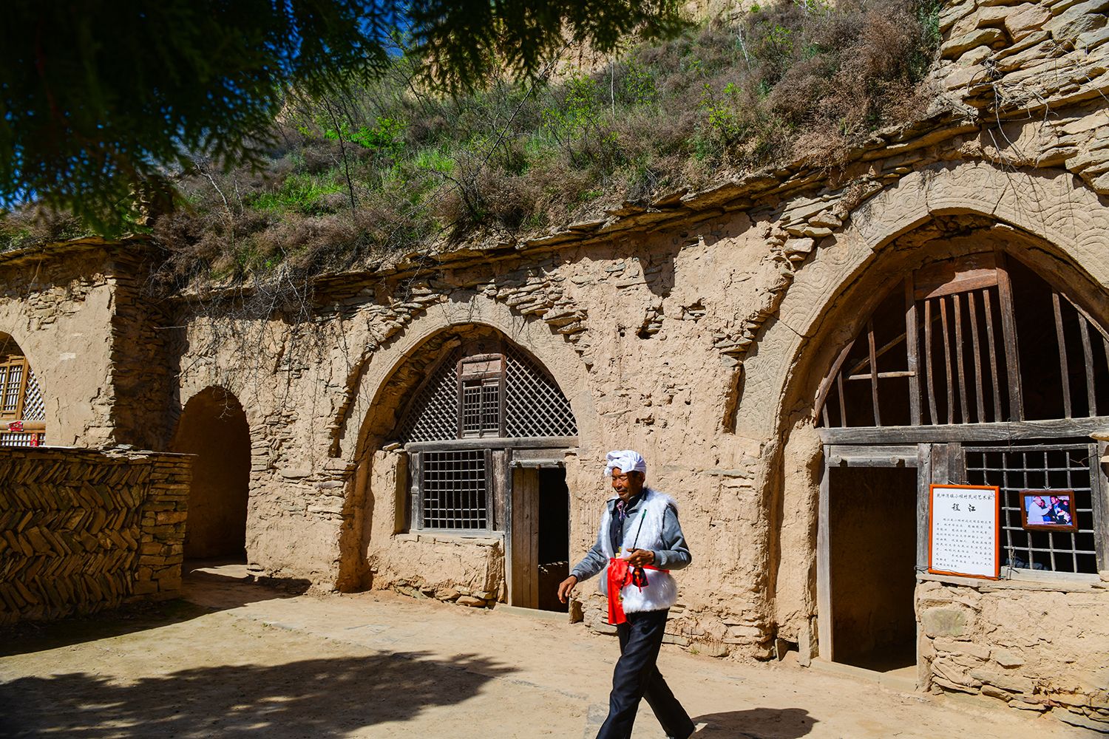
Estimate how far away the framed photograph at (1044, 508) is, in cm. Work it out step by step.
Edges: (1020, 510), (1076, 510)
Actual size ≈ 37.9 cm
Apparent size = 1076 - 1020 = 56 px
Focal length ≈ 770 px
Depth = focal length × actual size / apparent size = 770 × 37.9 / 56 = 521.1 cm
